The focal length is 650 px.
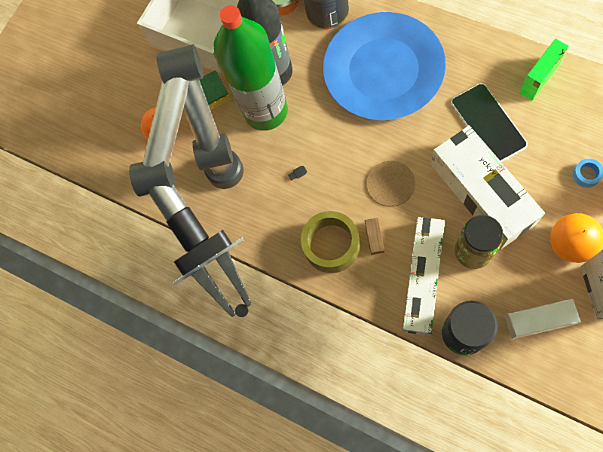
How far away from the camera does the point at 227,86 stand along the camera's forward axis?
49.98 inches

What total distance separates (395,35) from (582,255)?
1.773ft

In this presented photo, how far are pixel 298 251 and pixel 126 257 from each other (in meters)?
1.17

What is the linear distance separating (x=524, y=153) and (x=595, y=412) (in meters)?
0.45

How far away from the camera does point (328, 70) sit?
48.59 inches

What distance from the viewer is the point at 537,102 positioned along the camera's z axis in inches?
46.64

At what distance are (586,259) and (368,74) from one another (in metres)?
0.52

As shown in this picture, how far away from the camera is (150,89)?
128.8 cm

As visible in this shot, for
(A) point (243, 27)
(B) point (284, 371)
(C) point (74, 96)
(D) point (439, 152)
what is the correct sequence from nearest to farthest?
(A) point (243, 27) → (D) point (439, 152) → (C) point (74, 96) → (B) point (284, 371)

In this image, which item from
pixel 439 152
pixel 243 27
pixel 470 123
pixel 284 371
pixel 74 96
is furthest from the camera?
pixel 284 371

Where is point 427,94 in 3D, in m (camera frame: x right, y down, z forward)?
(0.234, -0.244, 1.197)

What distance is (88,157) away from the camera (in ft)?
4.14

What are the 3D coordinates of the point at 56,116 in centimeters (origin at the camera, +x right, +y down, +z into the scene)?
(-49.0, -22.0, 129.5)

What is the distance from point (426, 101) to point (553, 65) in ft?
0.74

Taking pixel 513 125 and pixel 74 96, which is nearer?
pixel 513 125

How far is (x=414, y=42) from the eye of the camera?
48.78 inches

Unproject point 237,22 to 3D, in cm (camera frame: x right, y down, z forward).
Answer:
(-9.5, -30.0, 95.0)

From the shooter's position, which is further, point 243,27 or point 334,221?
point 334,221

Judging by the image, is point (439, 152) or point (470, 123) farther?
point (470, 123)

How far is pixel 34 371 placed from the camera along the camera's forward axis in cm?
209.8

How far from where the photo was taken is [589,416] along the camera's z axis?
3.363 feet

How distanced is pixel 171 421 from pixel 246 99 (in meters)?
1.25

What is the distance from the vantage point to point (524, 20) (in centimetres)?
225.0
